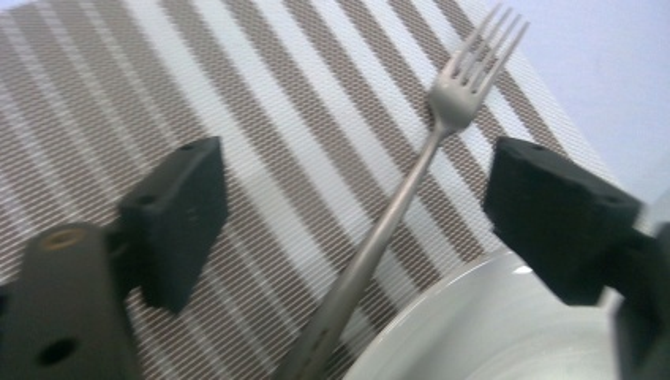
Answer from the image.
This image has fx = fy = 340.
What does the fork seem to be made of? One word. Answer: Metal
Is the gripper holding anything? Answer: No, the gripper is open and doesn't appear to be holding anything.
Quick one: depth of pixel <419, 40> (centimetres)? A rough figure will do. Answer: 16cm
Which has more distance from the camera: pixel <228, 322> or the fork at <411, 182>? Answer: the fork at <411, 182>
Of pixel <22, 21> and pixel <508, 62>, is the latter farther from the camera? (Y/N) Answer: Y
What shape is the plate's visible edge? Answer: Smoothly curved
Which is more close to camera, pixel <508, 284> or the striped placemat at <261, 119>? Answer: pixel <508, 284>
